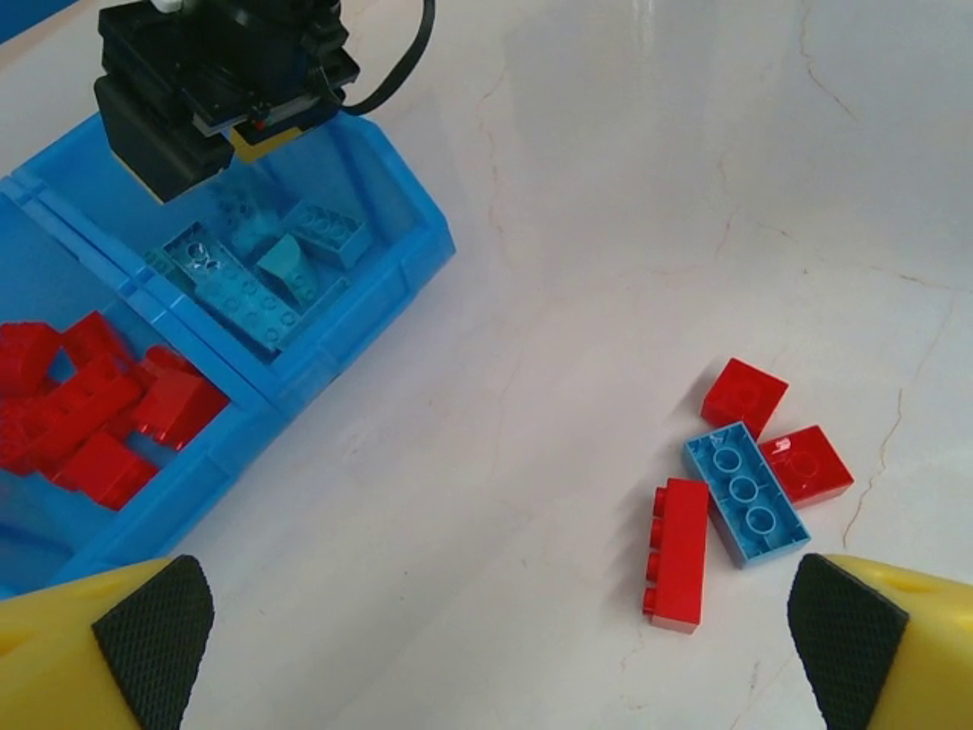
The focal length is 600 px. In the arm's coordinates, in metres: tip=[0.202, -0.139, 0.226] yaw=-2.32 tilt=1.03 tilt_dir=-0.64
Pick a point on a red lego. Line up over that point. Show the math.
Red lego: at (677, 558)
Going straight down, the gripper lands at: (581, 690)
Offset right in the image: about 0.048 m
Offset up in the image: about 0.049 m
Image right, in the arm's axes = (cos(yaw), sin(yaw)) = (cos(-2.32), sin(-2.32)) = (-0.681, -0.732)
Image up, in the arm's axes = (-sin(yaw), cos(yaw)) = (0.732, -0.681)
Move = offset right * image right + offset up * image up = 0.048 * (-0.681, -0.732) + 0.049 * (0.732, -0.681) = (0.003, -0.069) m
Goal = tip + move = (0.202, -0.139) + (0.003, -0.069) = (0.205, -0.208) m
Length of the move = sqrt(0.003^2 + (-0.069)^2) = 0.069 m
Lined up to begin with (within 0.02 m)? 0.069 >= 0.02, so no
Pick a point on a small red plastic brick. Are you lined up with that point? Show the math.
Small red plastic brick: at (806, 463)
Going straight down, the gripper lands at: (581, 690)
Offset right in the image: about 0.117 m
Offset up in the image: about 0.092 m
Image right, in the arm's axes = (cos(yaw), sin(yaw)) = (cos(-2.32), sin(-2.32)) = (-0.681, -0.732)
Image up, in the arm's axes = (-sin(yaw), cos(yaw)) = (0.732, -0.681)
Move = offset right * image right + offset up * image up = 0.117 * (-0.681, -0.732) + 0.092 * (0.732, -0.681) = (-0.012, -0.148) m
Goal = tip + move = (0.202, -0.139) + (-0.012, -0.148) = (0.190, -0.287) m
Length of the move = sqrt((-0.012)^2 + (-0.148)^2) = 0.148 m
Lined up (within 0.02 m)? 0.148 >= 0.02, so no
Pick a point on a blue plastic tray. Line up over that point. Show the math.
Blue plastic tray: at (342, 168)
Going straight down, the gripper lands at: (581, 690)
Offset right in the image: about -0.122 m
Offset up in the image: about 0.293 m
Image right, in the arm's axes = (cos(yaw), sin(yaw)) = (cos(-2.32), sin(-2.32)) = (-0.681, -0.732)
Image up, in the arm's axes = (-sin(yaw), cos(yaw)) = (0.732, -0.681)
Move = offset right * image right + offset up * image up = -0.122 * (-0.681, -0.732) + 0.293 * (0.732, -0.681) = (0.298, -0.110) m
Goal = tip + move = (0.202, -0.139) + (0.298, -0.110) = (0.500, -0.249) m
Length of the move = sqrt(0.298^2 + (-0.110)^2) = 0.318 m
Lined up to begin with (within 0.02 m)? 0.318 >= 0.02, so no
